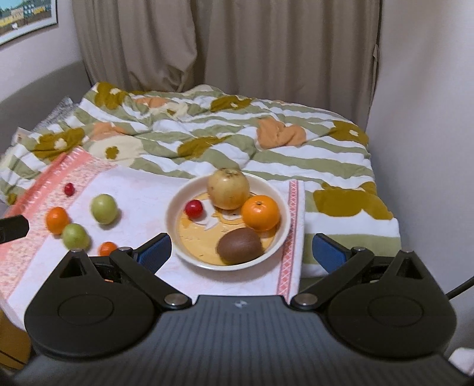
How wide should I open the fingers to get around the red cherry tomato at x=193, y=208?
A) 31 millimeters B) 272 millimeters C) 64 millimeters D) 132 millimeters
A)
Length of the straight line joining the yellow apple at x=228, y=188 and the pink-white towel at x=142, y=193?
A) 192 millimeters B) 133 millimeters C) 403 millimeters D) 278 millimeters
A)
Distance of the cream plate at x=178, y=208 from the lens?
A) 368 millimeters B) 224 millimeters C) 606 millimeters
A)
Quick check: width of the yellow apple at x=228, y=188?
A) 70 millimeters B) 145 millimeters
A)
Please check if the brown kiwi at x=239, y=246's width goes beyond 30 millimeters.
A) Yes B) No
A)
